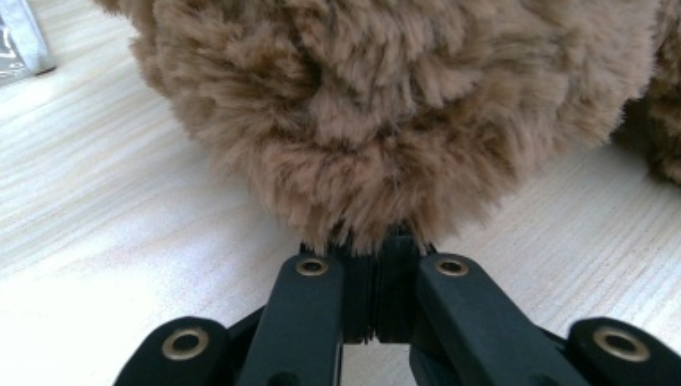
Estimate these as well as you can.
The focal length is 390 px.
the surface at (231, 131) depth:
6.8 cm
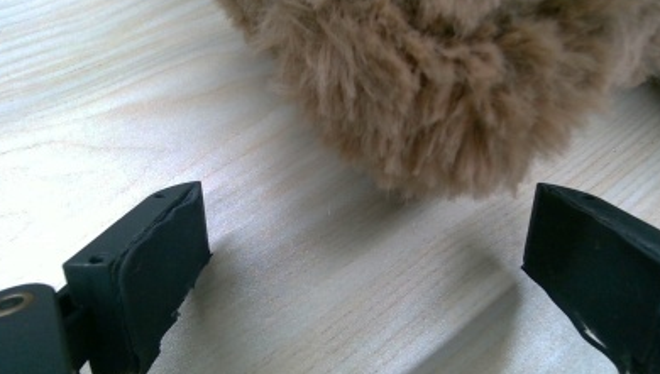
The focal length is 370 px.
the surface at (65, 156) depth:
11.5 cm
